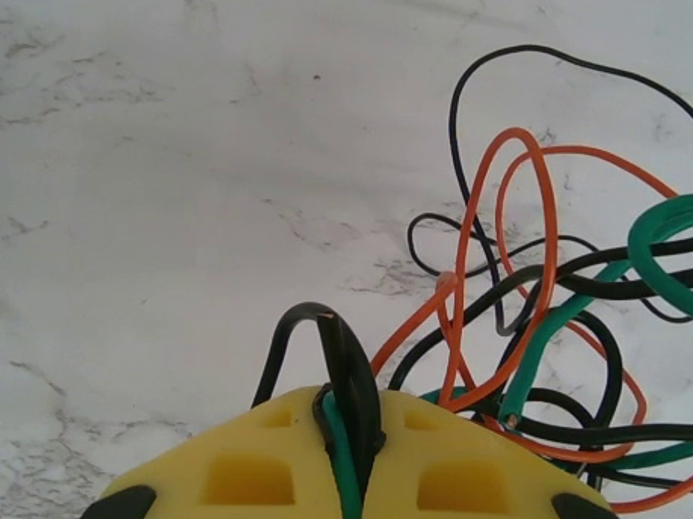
**How far is the surface at (x=97, y=109) from where the picture was taken? Measure in centimeters. Digits only.**
20.2

**distance camera the surface at (x=406, y=222)
Measure in centimeters. Digits only.**
22.5

**What's the distance from my viewpoint to the surface at (x=104, y=201)? Measure in centimeters. Digits only.**
20.1

**does the surface at (x=459, y=216) exceed 50cm in distance from the camera
(yes/no)**
no

**In this picture, how far from the camera is the surface at (x=403, y=38)? Measure in centimeters. Digits only.**
22.9

**What depth does the camera see the surface at (x=548, y=80) at? Measure in centimeters. Digits only.**
24.2

**How far is the surface at (x=687, y=421) from where the picture was taken? Measure in centimeters. Digits only.**
24.7

